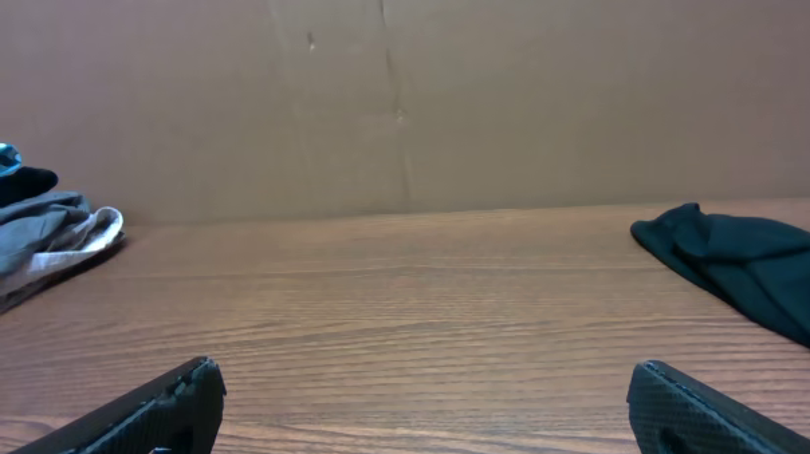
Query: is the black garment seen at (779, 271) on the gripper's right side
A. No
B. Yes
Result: B. Yes
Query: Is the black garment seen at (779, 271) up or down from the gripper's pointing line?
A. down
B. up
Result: A. down
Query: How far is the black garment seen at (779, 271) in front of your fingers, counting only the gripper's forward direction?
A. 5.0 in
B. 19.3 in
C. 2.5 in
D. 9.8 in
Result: D. 9.8 in
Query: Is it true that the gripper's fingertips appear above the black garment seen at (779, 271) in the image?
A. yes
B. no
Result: B. no
